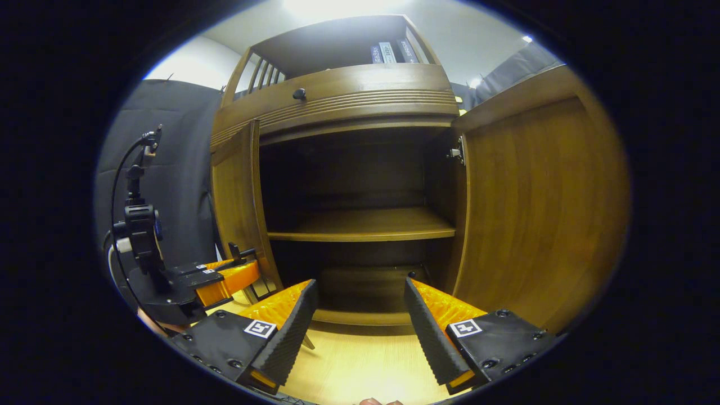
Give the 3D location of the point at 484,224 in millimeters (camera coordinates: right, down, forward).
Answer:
(175, 28, 213)

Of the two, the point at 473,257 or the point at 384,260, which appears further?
the point at 384,260

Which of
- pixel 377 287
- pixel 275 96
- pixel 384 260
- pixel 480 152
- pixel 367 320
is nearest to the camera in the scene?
pixel 480 152

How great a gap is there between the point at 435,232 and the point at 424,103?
259 mm

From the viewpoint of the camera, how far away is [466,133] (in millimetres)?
228

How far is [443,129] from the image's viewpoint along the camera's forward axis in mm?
285

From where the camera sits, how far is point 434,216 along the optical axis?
41.9 cm

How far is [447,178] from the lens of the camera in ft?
1.141

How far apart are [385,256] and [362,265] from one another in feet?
0.338

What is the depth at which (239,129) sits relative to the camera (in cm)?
29.7

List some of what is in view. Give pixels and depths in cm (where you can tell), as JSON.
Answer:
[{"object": "light wooden floor", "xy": [360, 366]}, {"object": "dark knob", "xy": [299, 93], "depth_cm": 25.4}]

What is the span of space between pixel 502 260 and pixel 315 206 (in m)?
0.613

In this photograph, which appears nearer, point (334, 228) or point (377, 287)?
point (334, 228)

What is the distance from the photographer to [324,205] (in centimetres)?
65.7

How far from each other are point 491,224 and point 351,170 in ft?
1.670

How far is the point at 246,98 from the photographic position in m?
0.284

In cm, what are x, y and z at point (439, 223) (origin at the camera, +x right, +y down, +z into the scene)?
(16.3, 4.0, 35.2)

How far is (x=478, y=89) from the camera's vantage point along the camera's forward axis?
829mm
